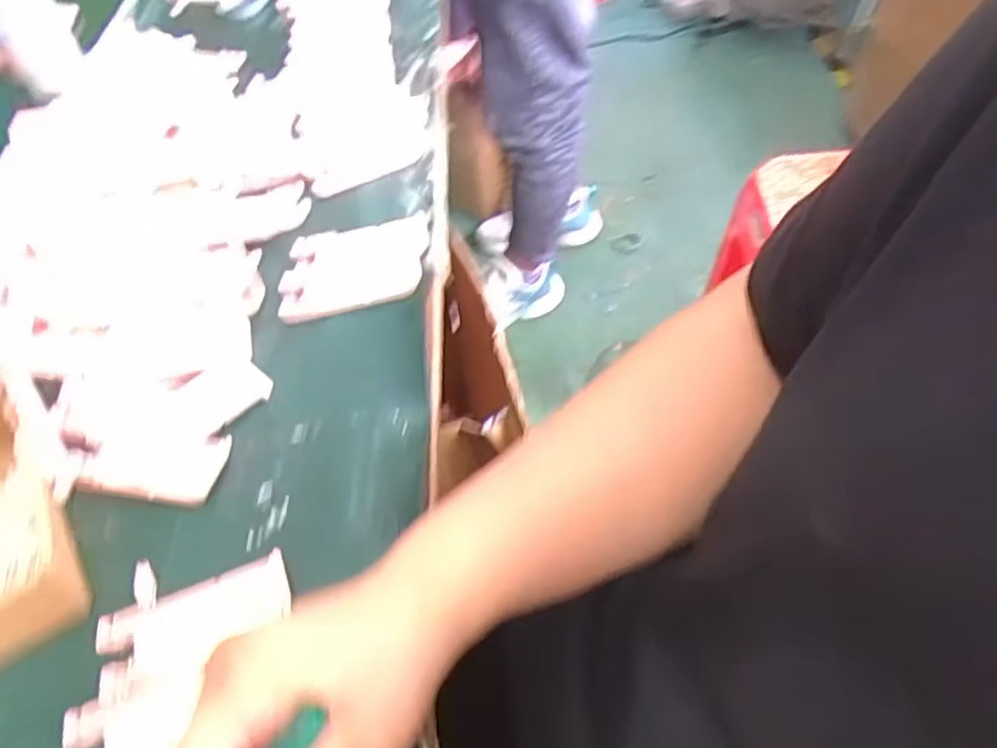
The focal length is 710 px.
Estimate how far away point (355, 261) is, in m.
0.55
